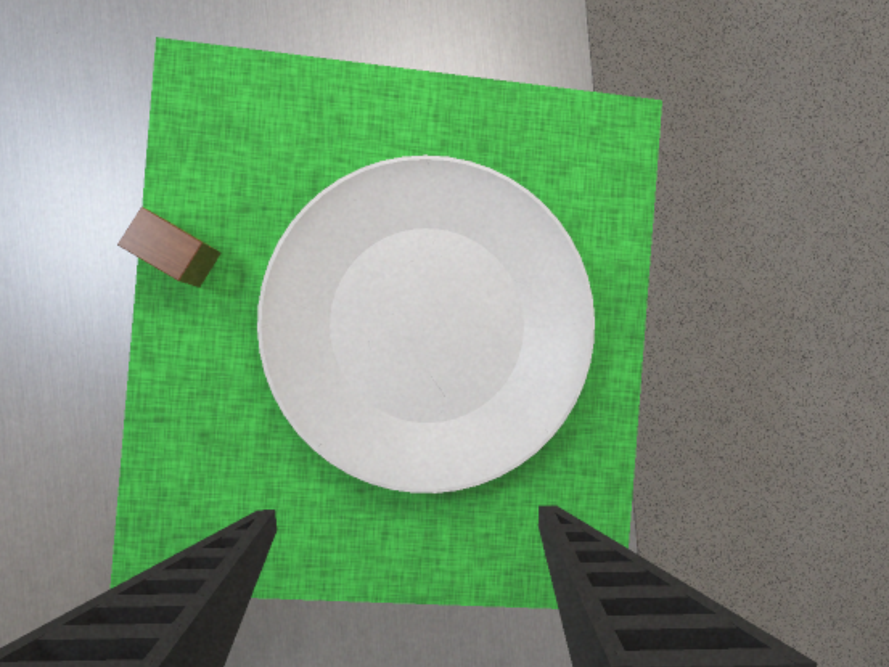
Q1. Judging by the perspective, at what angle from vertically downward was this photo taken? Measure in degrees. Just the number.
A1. 5

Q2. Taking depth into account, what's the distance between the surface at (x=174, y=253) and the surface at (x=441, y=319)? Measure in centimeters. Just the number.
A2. 19.4

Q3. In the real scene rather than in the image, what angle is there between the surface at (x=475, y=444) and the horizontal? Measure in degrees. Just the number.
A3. 29

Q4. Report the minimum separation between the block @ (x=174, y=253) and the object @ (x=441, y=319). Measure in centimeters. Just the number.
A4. 4.3

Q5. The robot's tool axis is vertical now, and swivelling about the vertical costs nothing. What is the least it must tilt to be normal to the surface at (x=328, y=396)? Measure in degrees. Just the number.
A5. 28

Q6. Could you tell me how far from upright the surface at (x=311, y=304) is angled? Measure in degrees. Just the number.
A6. 63

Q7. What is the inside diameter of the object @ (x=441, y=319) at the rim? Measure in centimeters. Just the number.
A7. 24.2

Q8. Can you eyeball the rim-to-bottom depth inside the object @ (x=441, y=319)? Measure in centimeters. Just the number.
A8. 2.7

